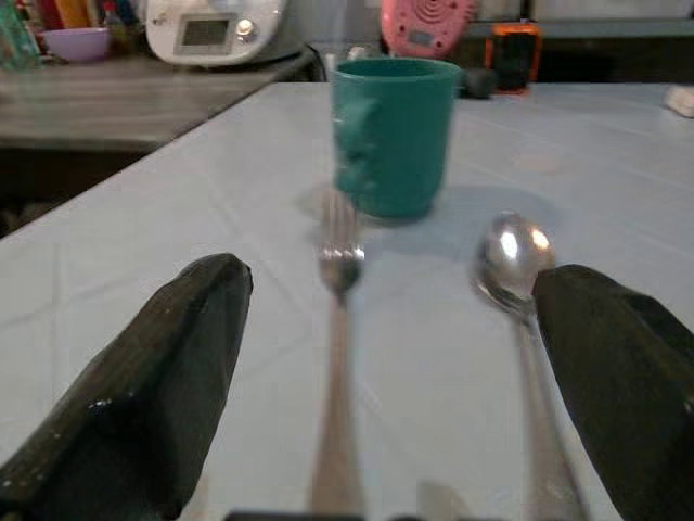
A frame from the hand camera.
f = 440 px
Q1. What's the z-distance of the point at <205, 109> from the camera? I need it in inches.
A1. 23.0 inches

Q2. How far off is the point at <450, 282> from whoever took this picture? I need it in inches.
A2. 9.2 inches

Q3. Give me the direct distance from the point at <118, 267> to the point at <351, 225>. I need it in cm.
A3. 14.1 centimeters

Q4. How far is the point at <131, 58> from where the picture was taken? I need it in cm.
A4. 101.6 centimeters

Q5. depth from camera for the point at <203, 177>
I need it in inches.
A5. 14.9 inches

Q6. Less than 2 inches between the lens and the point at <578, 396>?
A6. no

